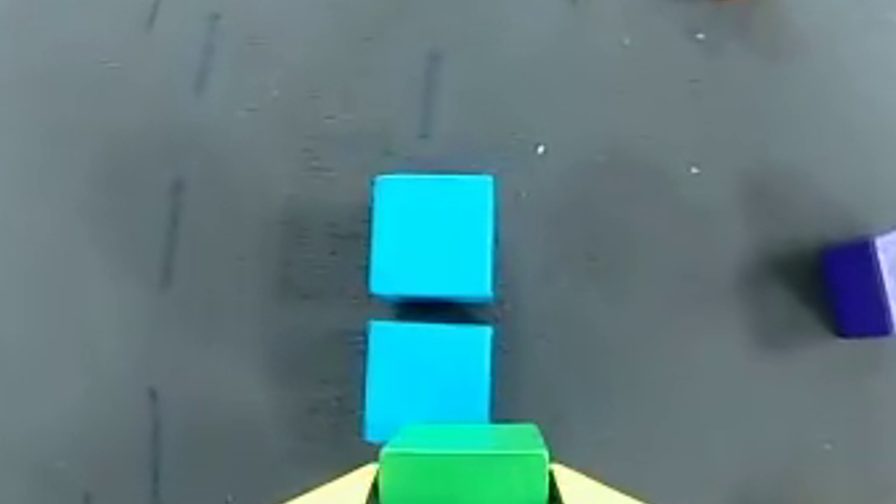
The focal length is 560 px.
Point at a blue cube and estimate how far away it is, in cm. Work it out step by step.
Pixel: (433, 221)
Edge pixels: (372, 238), (494, 238)
Apparent span = 494 - 372 = 122 px
Actual span ≈ 3.0 cm
Distance = focal length · actual span / apparent span = 560 · 3.0 / 122 = 13.8 cm
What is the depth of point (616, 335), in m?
0.160
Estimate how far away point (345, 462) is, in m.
0.158
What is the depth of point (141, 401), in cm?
16.2
